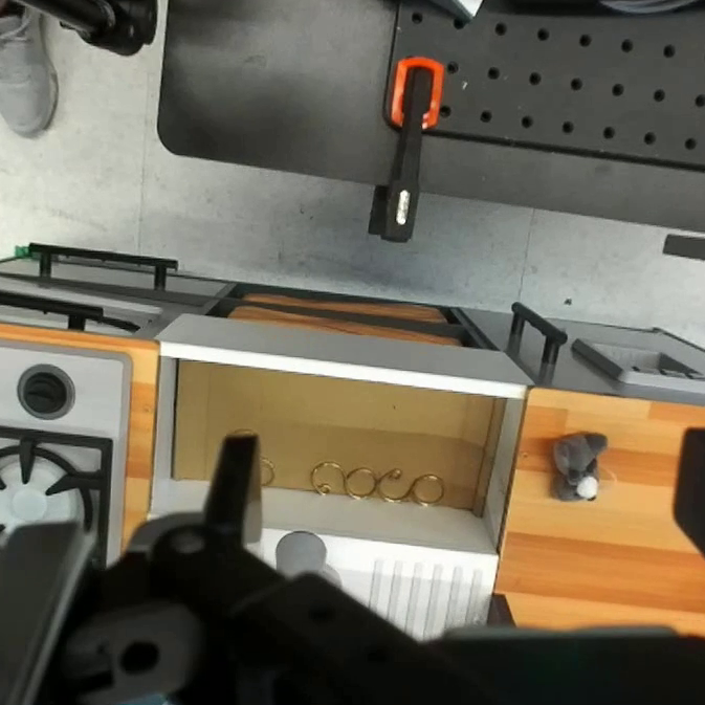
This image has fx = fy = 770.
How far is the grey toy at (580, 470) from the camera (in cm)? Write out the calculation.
Physical size ≈ 6.0 cm
Edge pixels: (580, 433), (580, 499)
Size in pixels = 499 − 433 = 66 px
Depth = focal length × physical size ÷ size in pixels = 770 × 6.0 ÷ 66 = 70.0 cm
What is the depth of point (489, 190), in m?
0.52
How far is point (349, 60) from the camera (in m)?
0.50
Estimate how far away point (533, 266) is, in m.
1.26
